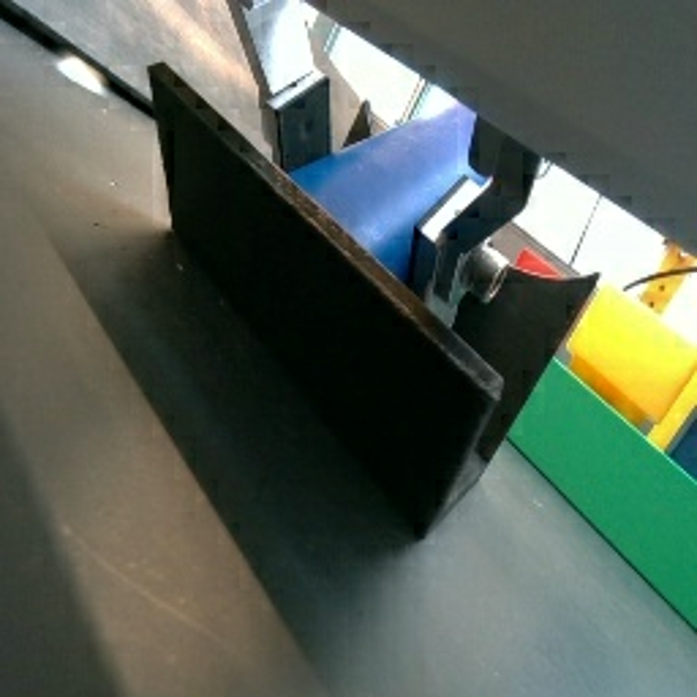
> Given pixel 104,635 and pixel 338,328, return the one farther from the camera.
pixel 338,328
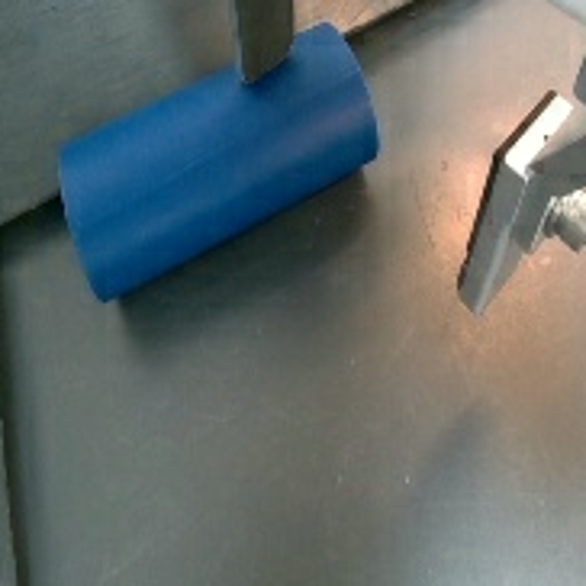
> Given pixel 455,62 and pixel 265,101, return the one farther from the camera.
pixel 455,62
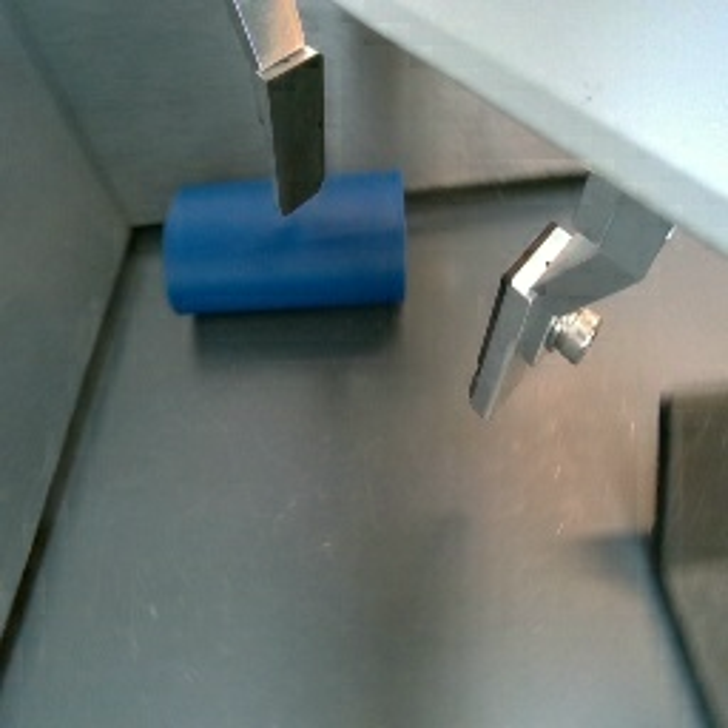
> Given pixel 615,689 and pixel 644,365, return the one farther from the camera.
pixel 644,365
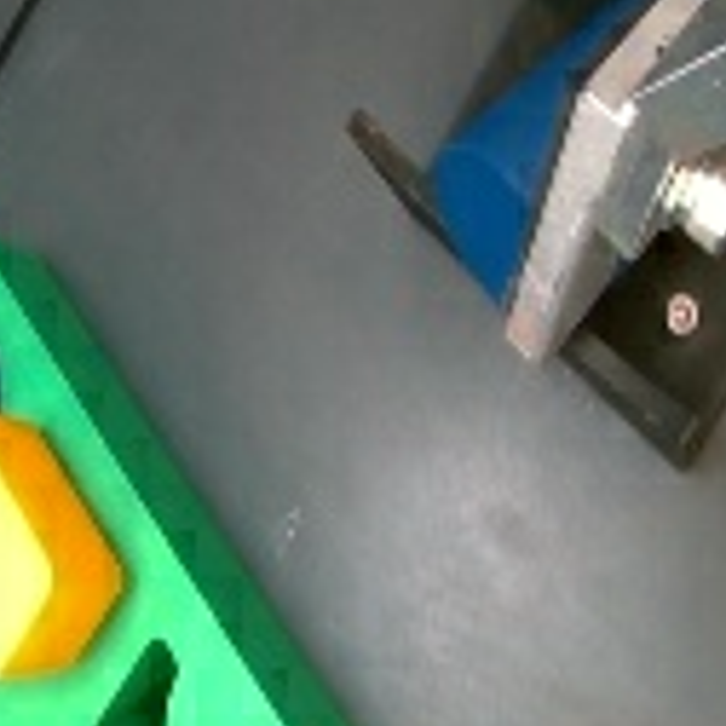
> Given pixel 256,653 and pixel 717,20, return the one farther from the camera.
pixel 256,653
